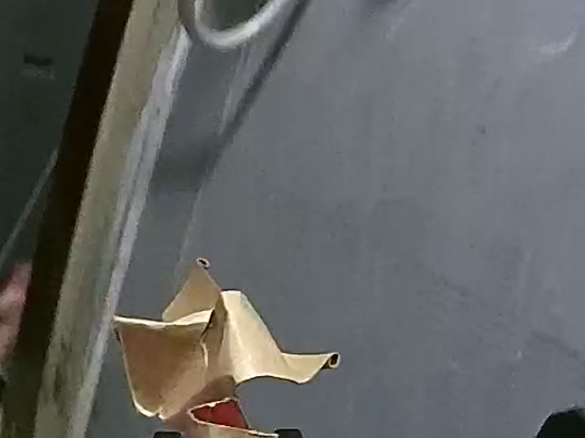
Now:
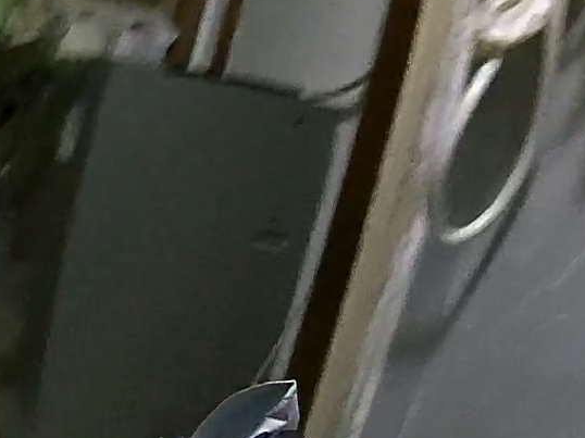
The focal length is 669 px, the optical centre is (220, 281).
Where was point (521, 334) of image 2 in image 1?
[302, 153]
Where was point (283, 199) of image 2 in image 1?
[51, 23]
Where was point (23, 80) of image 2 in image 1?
out of view
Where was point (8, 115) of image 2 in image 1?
out of view
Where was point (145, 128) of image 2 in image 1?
out of view
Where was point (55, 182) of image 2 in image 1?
out of view
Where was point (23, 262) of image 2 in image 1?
out of view
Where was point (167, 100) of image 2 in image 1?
out of view
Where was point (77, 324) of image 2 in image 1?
out of view
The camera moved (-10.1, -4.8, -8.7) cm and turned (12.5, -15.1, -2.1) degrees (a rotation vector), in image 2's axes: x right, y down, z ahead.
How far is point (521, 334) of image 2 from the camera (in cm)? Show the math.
Match in image 1: (302, 153)
Lens distortion: too large to triangulate
Estimated depth ≈ 83.6 cm
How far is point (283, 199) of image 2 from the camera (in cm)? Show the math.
Match in image 1: (51, 23)
Lens distortion: too large to triangulate
Estimated depth ≈ 126.3 cm
